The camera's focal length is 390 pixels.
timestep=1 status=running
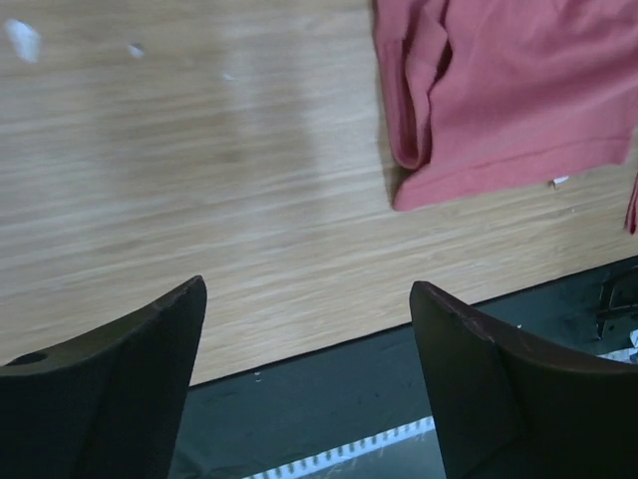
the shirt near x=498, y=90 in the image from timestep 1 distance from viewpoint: 0.252 metres.
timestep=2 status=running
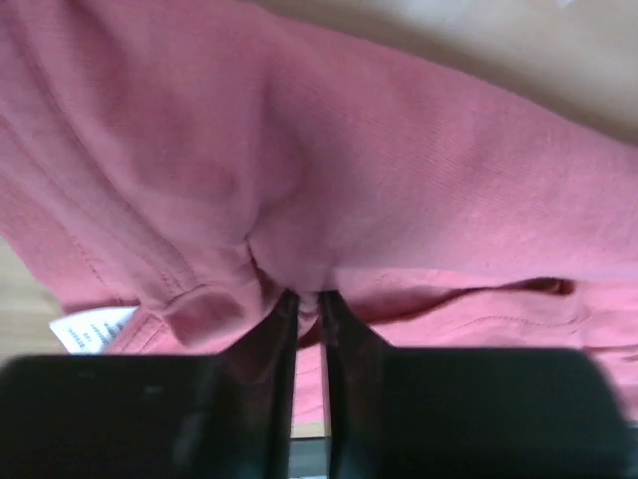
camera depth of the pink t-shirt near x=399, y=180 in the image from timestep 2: 0.102 metres.
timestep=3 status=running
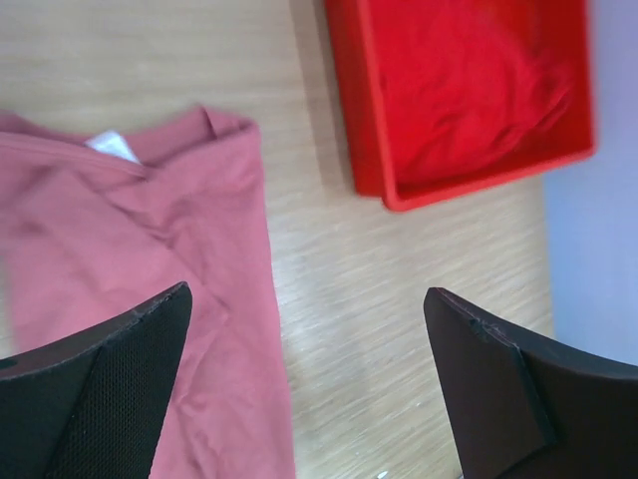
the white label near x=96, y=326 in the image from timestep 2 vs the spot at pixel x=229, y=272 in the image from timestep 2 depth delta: 0.021 metres.
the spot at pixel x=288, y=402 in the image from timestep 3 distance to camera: 0.440 metres.
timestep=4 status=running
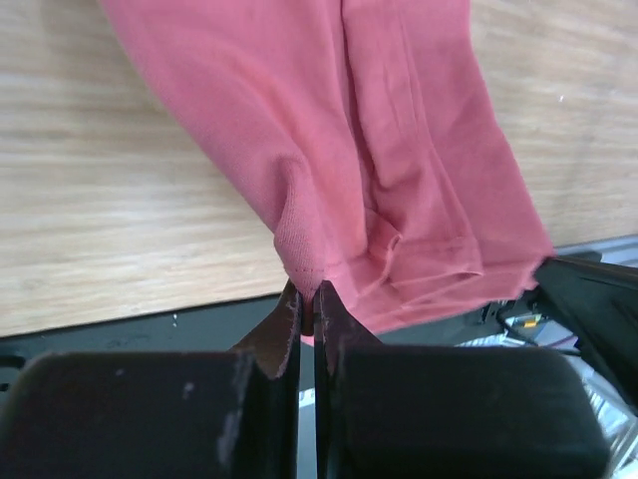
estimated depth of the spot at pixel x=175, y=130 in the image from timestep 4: 0.212 metres.
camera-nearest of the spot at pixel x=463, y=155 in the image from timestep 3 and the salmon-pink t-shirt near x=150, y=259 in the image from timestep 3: The salmon-pink t-shirt near x=150, y=259 in the image from timestep 3.
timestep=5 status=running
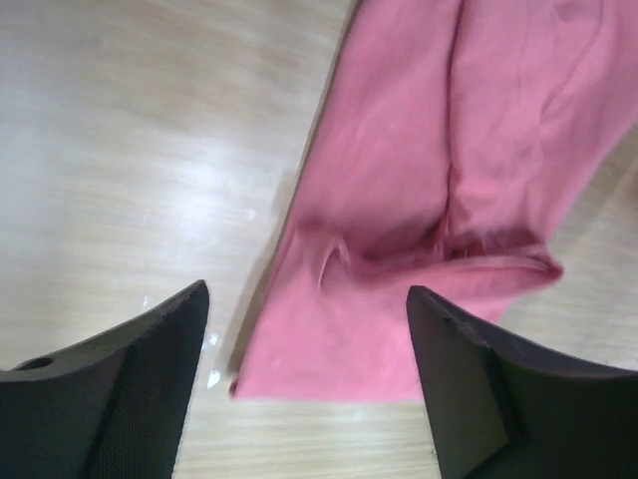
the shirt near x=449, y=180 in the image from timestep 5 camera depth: 0.298 metres.
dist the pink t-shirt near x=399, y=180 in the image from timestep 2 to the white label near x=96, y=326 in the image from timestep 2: 0.125 metres.
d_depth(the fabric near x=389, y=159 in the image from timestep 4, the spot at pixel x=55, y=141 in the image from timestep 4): 0.059 metres.
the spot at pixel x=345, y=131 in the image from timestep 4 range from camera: 0.229 metres.
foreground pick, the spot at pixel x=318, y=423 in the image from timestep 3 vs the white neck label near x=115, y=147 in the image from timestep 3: The white neck label near x=115, y=147 in the image from timestep 3.
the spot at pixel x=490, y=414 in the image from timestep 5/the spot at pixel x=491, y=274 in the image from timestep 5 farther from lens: The spot at pixel x=491, y=274 in the image from timestep 5.
